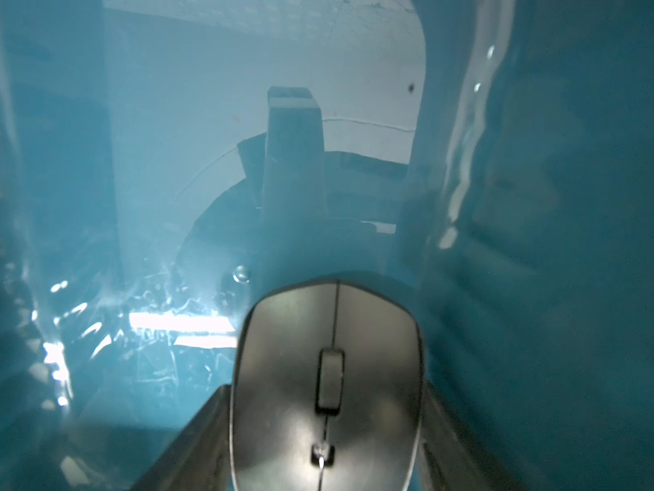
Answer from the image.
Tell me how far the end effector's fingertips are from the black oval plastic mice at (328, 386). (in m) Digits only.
0.021
